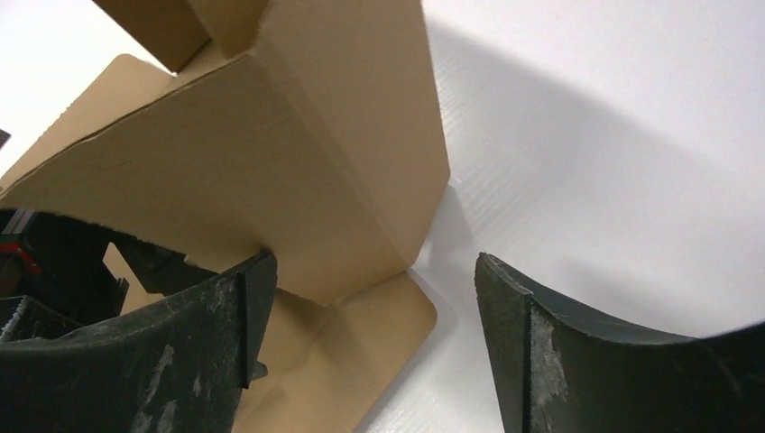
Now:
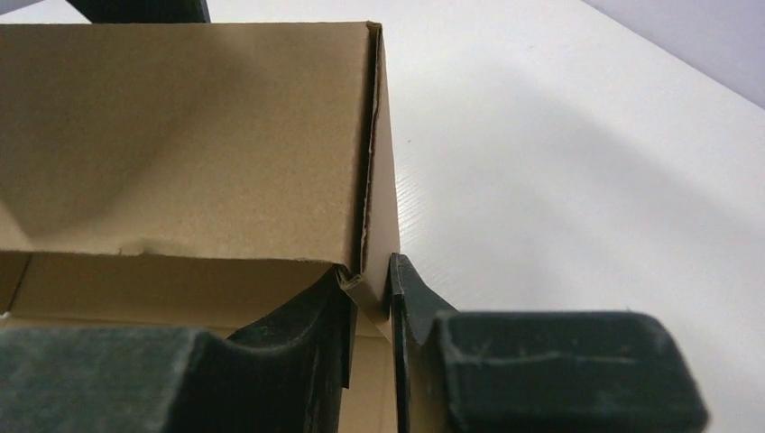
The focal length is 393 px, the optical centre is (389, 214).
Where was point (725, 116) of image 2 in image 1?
out of view
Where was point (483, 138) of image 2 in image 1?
out of view
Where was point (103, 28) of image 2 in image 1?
moved
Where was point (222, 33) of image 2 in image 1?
out of view
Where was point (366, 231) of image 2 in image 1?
moved
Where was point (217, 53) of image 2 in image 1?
out of view
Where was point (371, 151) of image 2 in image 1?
moved
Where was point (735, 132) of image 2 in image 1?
out of view
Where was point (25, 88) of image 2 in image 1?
out of view
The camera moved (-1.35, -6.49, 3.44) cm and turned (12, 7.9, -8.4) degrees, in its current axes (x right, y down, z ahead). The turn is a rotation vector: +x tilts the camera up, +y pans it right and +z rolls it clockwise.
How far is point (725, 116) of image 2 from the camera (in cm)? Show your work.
Match in image 1: out of view, so can't triangulate
Depth by eye ≈ 32.1 cm
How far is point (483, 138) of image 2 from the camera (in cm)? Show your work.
Match in image 1: out of view, so can't triangulate
Depth by eye ≈ 31.7 cm
